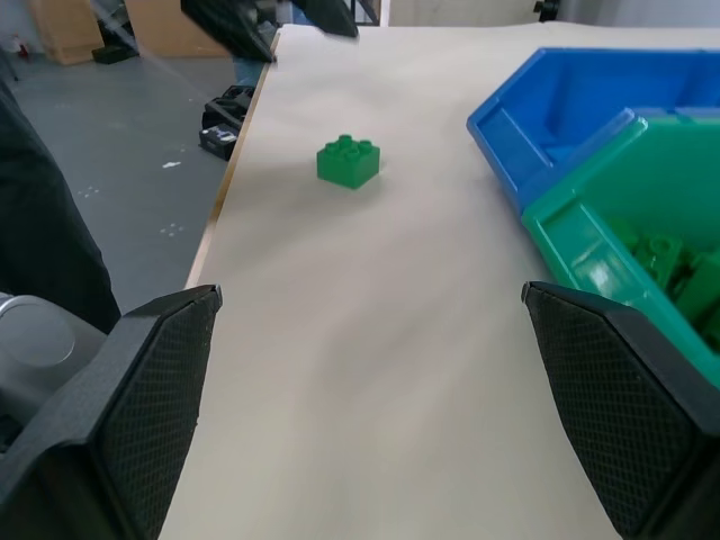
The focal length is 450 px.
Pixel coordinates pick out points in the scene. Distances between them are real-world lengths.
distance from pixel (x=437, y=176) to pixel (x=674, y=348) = 256mm
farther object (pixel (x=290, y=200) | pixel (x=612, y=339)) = pixel (x=290, y=200)
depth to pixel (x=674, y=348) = 67mm
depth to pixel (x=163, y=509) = 70mm
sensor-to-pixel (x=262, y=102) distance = 424mm
